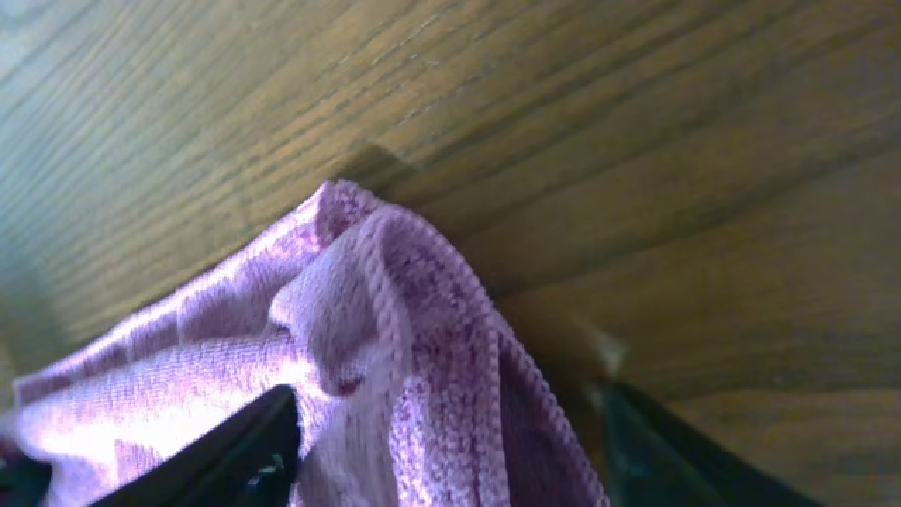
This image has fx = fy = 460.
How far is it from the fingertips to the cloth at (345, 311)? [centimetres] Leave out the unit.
3.1
